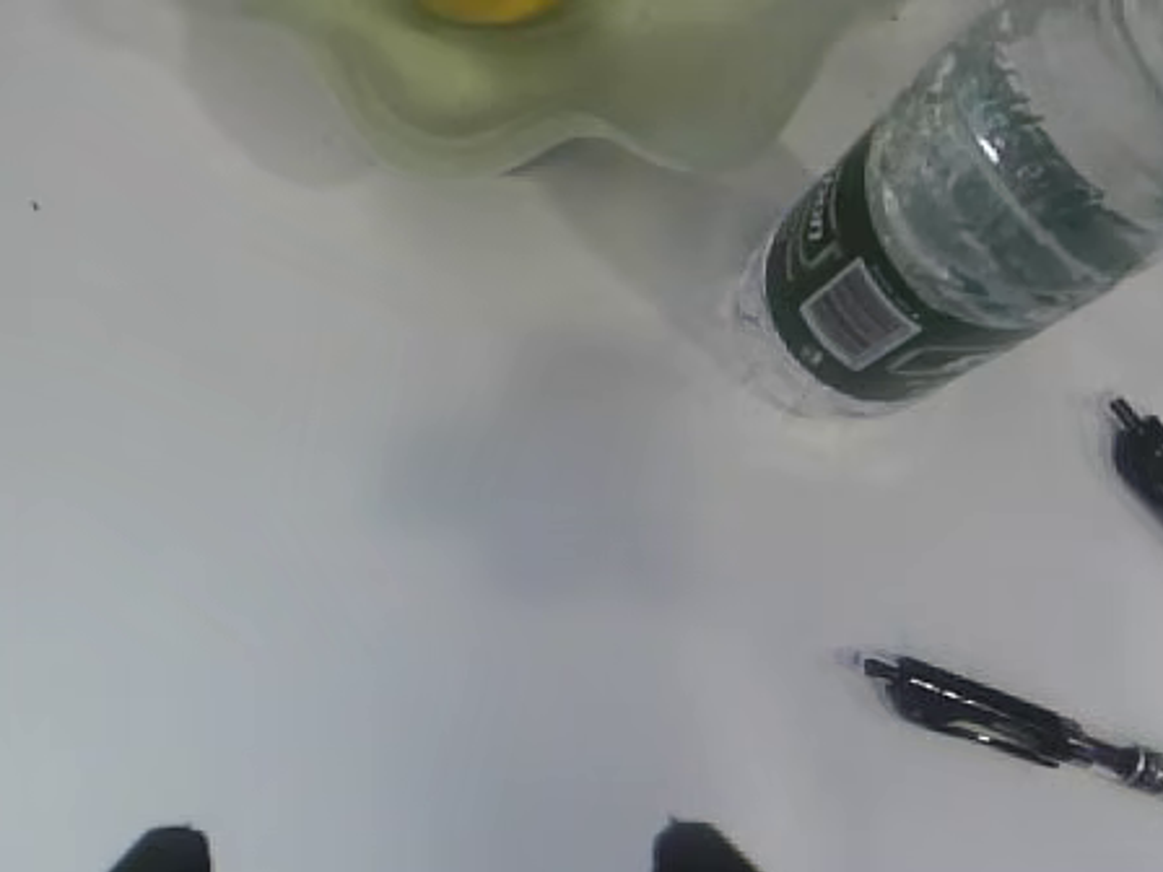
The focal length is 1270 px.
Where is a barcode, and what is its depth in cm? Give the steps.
Location: (860, 325)
Endpoints: (827, 286), (887, 354)
Size in the image = sqrt((887 - 827)^2 + (354 - 286)^2) = 91 px
Actual size: about 2.1 cm
Distance from the camera = focal length * actual size / size in the image = 1270 * 2.1 / 91 = 29.3 cm
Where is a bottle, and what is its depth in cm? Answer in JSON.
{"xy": [1057, 149], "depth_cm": 22.9}
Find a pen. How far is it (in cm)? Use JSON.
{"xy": [922, 694], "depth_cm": 33.8}
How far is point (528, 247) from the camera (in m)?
0.351
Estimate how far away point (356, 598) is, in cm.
32.9
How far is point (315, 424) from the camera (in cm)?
33.5
